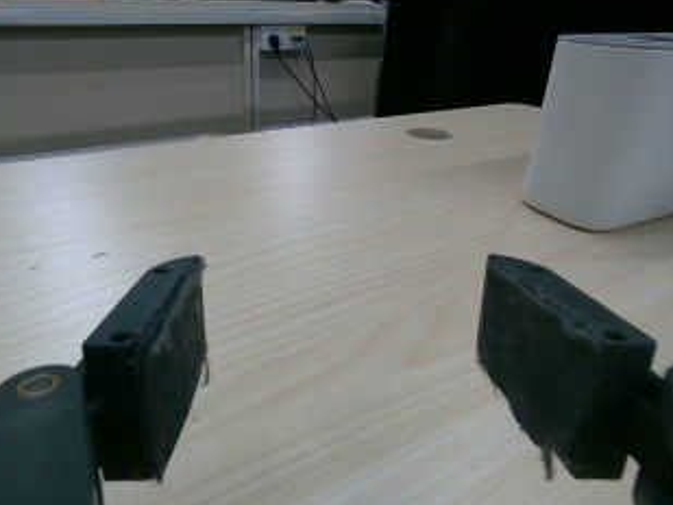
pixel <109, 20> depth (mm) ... 1249
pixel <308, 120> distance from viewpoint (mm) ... 1807
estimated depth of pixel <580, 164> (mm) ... 306
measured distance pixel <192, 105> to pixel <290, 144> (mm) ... 1210
